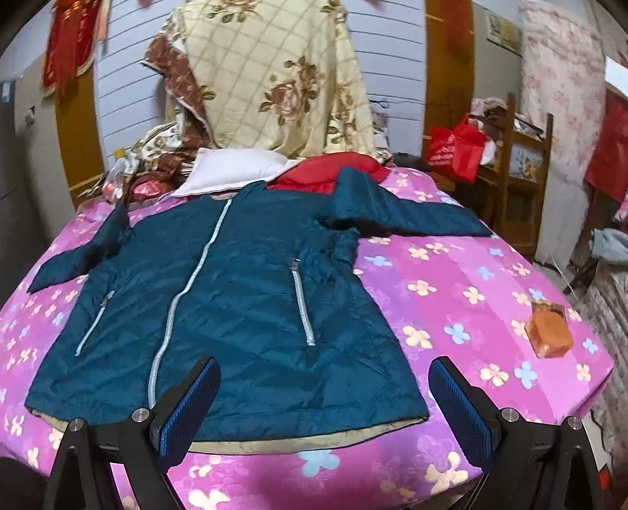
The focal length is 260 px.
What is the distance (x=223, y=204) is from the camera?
26.69 inches

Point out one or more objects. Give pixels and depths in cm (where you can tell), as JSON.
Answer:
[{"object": "teal quilted jacket", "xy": [233, 307], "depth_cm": 32.2}, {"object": "pink flowered bed cover", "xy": [468, 282], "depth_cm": 40.5}, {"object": "orange packet", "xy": [549, 331]}]

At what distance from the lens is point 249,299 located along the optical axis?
335mm

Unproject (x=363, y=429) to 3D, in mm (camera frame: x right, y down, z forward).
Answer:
(45, 158, 201)

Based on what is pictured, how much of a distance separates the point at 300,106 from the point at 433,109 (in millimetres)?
762

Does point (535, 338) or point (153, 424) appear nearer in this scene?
point (153, 424)

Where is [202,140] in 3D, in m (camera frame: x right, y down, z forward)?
(-0.496, -0.524, 1.031)

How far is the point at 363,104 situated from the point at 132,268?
103.7 cm

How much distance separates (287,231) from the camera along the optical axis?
520 mm

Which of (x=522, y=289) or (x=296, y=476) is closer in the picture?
(x=296, y=476)

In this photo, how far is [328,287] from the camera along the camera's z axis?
35.7 centimetres

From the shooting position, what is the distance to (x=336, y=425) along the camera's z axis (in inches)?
7.83

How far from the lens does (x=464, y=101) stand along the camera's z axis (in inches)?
45.62

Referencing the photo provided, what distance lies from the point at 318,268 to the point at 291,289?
2.18 inches

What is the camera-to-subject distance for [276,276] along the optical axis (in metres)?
0.380

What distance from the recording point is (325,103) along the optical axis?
1046 millimetres

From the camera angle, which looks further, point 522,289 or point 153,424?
point 522,289

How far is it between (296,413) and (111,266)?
474 mm
